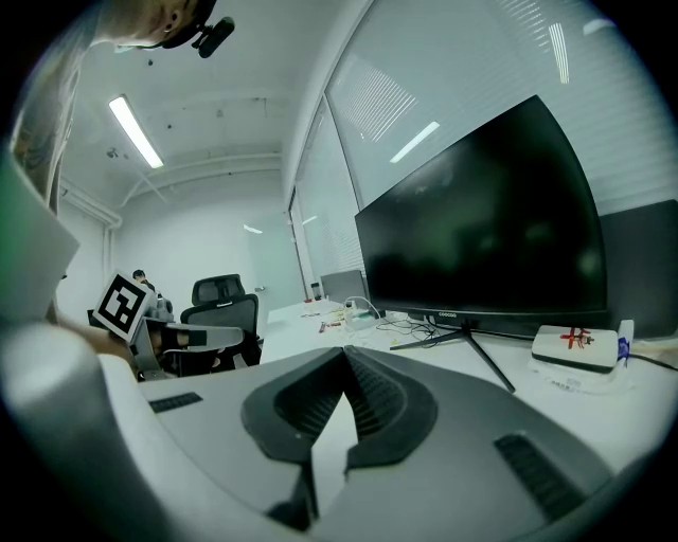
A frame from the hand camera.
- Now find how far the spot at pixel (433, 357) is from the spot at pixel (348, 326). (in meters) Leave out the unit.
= 0.38
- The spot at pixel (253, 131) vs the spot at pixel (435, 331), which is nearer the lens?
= spot at pixel (435, 331)
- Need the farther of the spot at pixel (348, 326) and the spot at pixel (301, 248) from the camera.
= spot at pixel (301, 248)
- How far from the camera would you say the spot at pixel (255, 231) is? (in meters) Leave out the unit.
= 2.70
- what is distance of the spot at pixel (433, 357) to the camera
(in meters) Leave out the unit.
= 0.34
